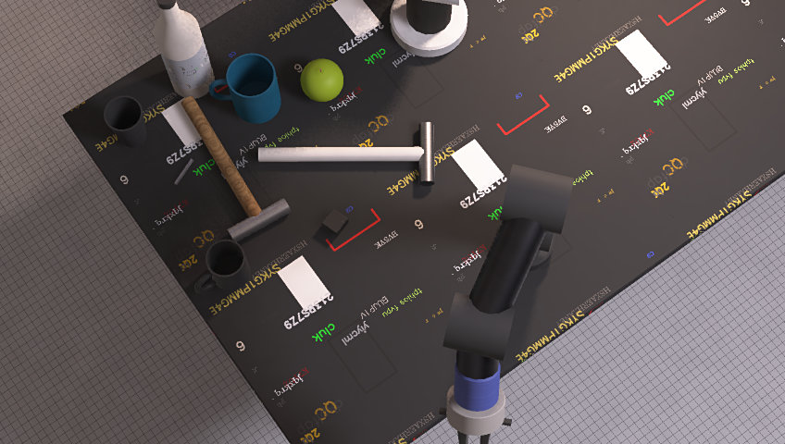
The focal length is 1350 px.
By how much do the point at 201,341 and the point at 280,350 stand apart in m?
0.73

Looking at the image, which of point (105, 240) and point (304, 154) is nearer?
point (304, 154)

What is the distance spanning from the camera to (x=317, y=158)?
2.34 metres

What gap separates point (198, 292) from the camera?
2240 millimetres

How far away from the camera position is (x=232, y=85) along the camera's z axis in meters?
2.35

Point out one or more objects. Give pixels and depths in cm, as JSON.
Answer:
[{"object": "mug", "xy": [251, 83], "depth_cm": 240.5}, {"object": "bottle", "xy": [182, 50], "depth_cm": 222.7}]

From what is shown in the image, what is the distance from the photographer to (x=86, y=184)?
10.059ft

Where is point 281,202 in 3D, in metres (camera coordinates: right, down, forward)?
(-0.189, -0.034, 2.305)

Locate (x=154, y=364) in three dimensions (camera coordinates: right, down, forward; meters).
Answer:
(-0.516, 0.310, 2.922)

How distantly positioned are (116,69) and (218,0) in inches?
11.59

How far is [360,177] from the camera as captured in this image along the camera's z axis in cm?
234.6

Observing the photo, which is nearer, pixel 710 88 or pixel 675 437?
pixel 710 88

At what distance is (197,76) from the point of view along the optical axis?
232.9 centimetres

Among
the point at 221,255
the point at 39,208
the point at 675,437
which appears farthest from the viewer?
the point at 39,208

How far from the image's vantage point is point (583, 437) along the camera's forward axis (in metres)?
2.86

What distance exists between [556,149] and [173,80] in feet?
2.23

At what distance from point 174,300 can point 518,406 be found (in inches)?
30.99

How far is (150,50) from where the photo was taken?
3179mm
